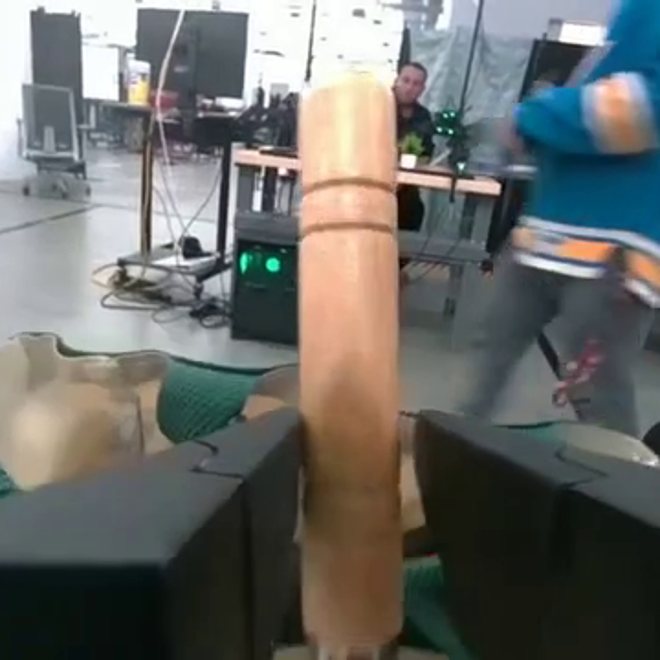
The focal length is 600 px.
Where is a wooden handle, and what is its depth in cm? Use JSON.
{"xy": [349, 275], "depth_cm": 10.3}
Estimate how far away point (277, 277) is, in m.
2.806
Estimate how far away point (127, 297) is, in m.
3.284
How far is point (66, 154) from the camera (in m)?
5.568
